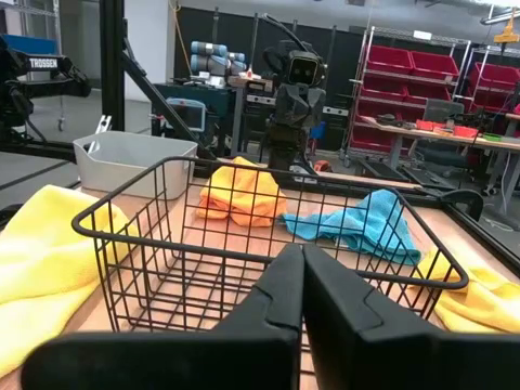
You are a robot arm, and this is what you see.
Depth-wise, along the approach, the towel @ (368, 236) lies in front of the fingers by 359 mm.
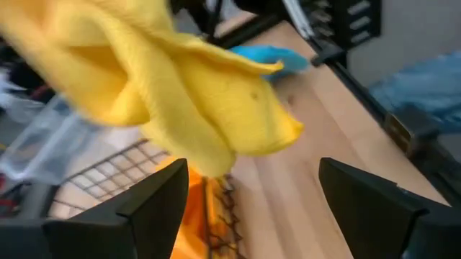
Depth-wise, along the approach, the yellow towel @ (140, 75) lies in front of the fingers by 11 mm.
